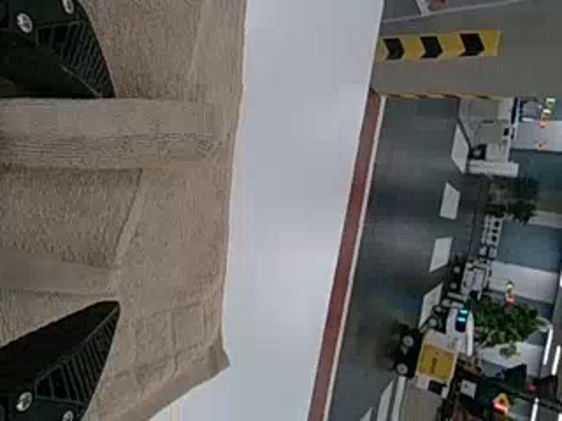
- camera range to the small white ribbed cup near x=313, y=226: small white ribbed cup not found
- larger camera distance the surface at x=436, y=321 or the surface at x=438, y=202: the surface at x=436, y=321
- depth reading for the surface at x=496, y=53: 6.1 feet
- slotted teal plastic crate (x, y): no slotted teal plastic crate in this image
